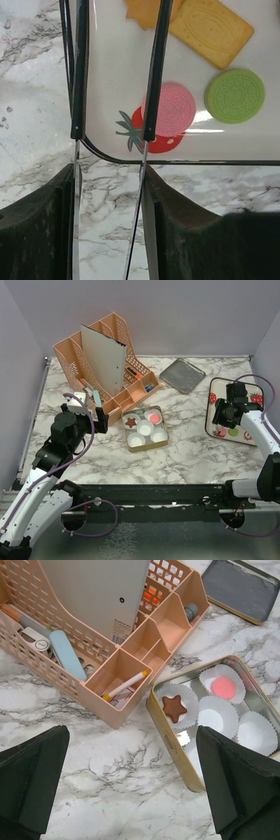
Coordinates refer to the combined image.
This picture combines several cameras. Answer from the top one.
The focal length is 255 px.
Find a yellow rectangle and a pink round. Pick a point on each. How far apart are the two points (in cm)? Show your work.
Yellow rectangle: pixel (210, 26), depth ≈ 18.1 cm
Pink round: pixel (174, 109), depth ≈ 21.0 cm
Difference across the image ≈ 6.1 cm
Depth difference = 21.0 − 18.1 = 2.9 cm
Straight-line distance = √(difference across the image² + depth difference²) = √(6.1² + 2.9²) = 6.8 cm
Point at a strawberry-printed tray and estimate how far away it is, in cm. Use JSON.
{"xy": [106, 76], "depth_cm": 21.1}
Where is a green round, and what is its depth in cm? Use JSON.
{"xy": [235, 96], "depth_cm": 19.9}
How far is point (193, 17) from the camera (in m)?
0.18
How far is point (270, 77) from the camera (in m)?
0.20
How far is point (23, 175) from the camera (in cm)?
25.7
